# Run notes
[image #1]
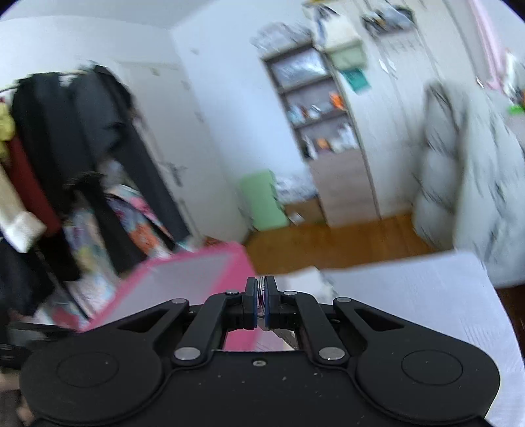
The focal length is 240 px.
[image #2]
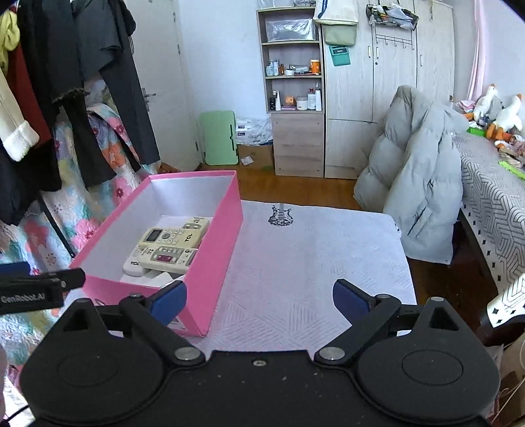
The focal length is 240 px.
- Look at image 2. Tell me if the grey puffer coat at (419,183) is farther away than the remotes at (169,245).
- Yes.
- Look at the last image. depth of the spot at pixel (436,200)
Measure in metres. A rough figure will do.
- The spot at pixel (436,200) is at a depth of 0.7 metres.
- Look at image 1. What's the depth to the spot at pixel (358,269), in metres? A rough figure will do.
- The camera's distance to the spot at pixel (358,269) comes out to 0.3 metres.
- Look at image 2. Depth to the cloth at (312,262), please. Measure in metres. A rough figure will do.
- The range from the camera to the cloth at (312,262) is 0.4 metres.
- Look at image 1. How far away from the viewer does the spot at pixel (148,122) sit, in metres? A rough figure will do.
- The spot at pixel (148,122) has a depth from the camera of 1.6 metres.
